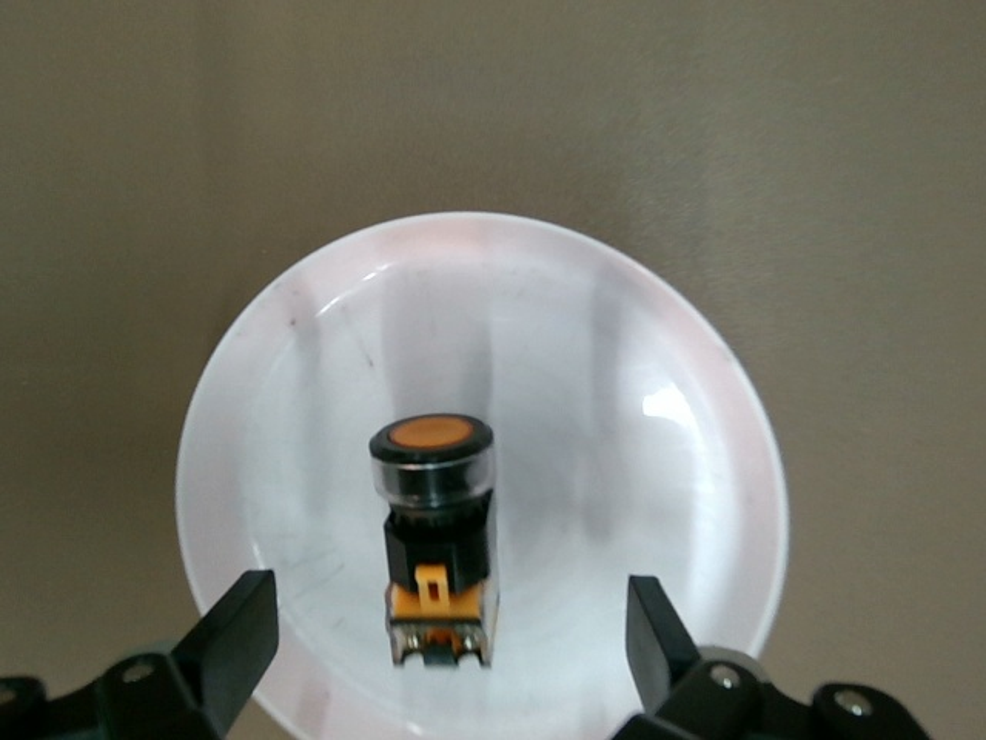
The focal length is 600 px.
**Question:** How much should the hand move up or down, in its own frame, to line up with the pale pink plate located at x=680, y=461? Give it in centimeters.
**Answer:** 3.0 cm up

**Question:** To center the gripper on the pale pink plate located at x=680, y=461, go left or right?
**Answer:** right

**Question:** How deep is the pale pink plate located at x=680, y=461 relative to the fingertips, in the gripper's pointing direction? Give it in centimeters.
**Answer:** 2.2 cm

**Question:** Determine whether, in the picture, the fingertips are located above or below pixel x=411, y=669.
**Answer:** above

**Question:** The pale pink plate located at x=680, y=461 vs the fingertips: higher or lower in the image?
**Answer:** higher

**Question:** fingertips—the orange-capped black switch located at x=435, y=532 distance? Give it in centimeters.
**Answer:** 1.7 cm

